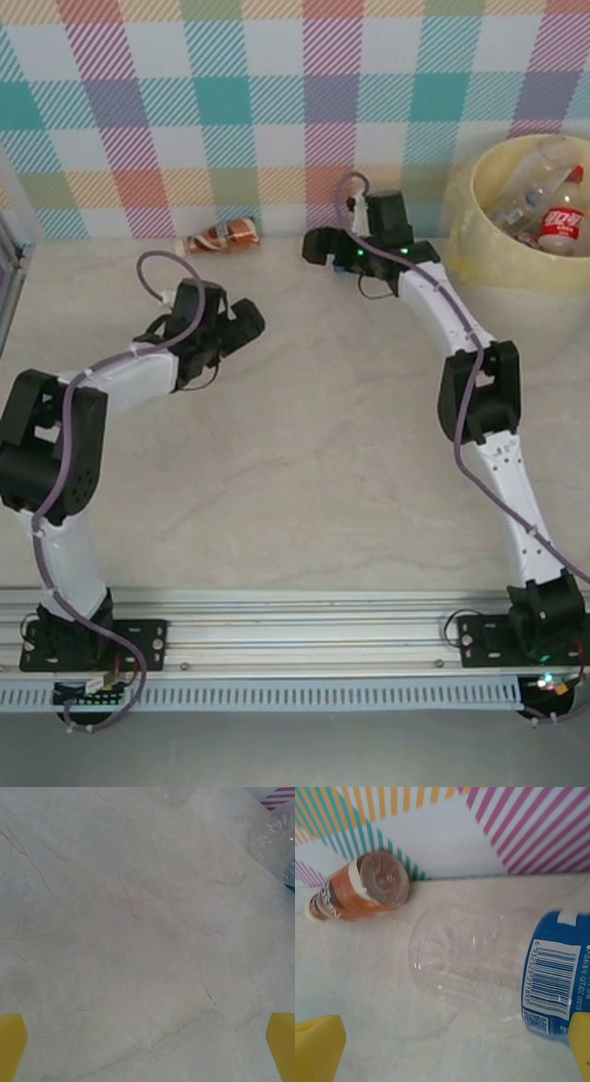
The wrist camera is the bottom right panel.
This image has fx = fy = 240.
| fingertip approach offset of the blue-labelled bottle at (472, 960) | 94 millimeters |
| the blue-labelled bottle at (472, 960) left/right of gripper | Right |
